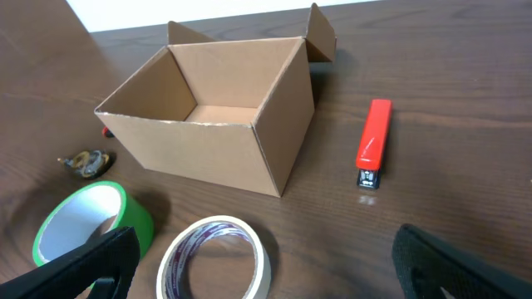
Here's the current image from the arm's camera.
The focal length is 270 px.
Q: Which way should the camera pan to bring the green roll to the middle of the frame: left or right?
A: Left
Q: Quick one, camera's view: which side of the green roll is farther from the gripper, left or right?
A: Left
